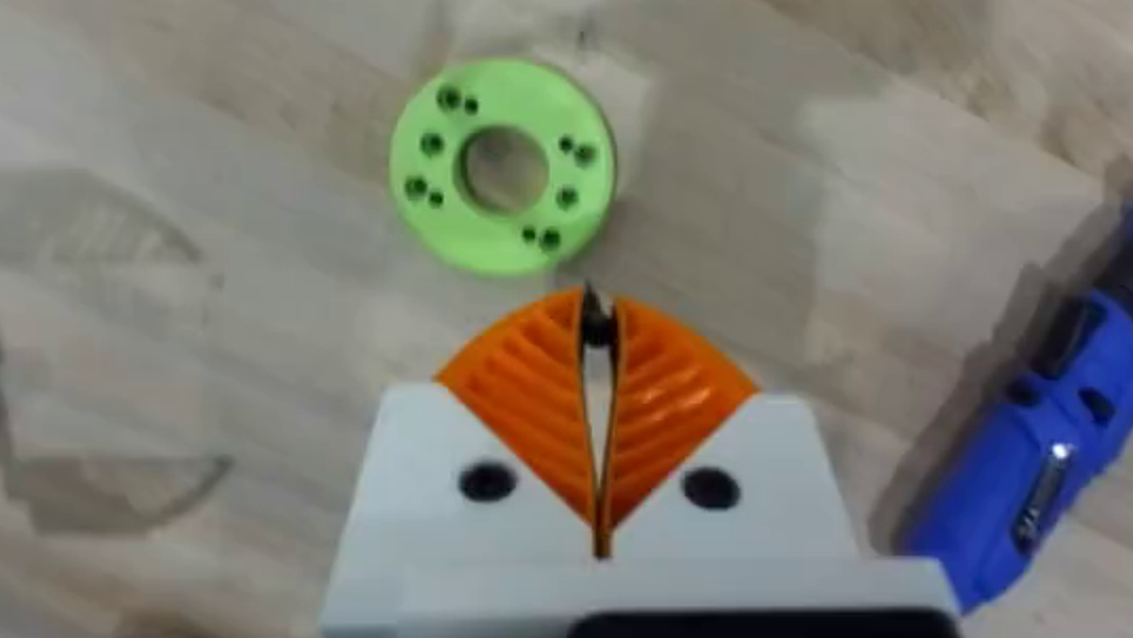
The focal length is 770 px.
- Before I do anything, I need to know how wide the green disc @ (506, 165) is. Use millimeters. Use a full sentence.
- To grasp the green disc @ (506, 165), the gripper must open about 89mm.
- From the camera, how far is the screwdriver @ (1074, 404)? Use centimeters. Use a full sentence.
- The distance between the lens and the screwdriver @ (1074, 404) is 31.1cm.
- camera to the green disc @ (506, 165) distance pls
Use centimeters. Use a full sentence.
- The distance between the lens and the green disc @ (506, 165) is 32.1cm.
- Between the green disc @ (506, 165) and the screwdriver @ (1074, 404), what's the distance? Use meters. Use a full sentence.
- Measured point to point, the green disc @ (506, 165) and the screwdriver @ (1074, 404) are 0.250m apart.
